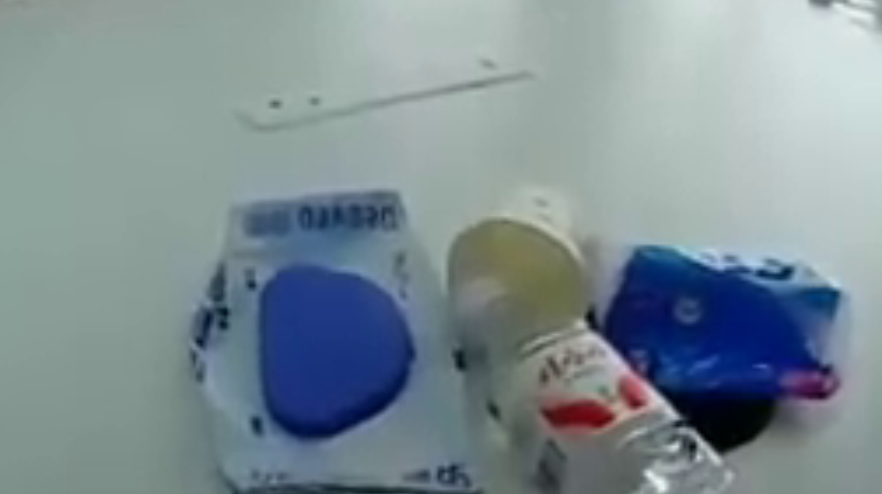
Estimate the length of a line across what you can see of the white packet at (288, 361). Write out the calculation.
Actual span ≈ 12.7 cm
Edges: (193, 373), (450, 341)
Span in the image = sqrt((450 - 193)^2 + (373 - 341)^2) = 259 px
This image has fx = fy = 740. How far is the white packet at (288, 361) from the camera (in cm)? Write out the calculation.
Distance = focal length * actual span / span in the image = 740 * 12.7 / 259 = 36.3 cm
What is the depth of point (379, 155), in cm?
53.7
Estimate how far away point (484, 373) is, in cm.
34.4
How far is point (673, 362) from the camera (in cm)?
35.7
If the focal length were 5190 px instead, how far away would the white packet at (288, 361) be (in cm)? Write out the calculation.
Distance = focal length * actual span / span in the image = 5190 * 12.7 / 259 = 254.5 cm
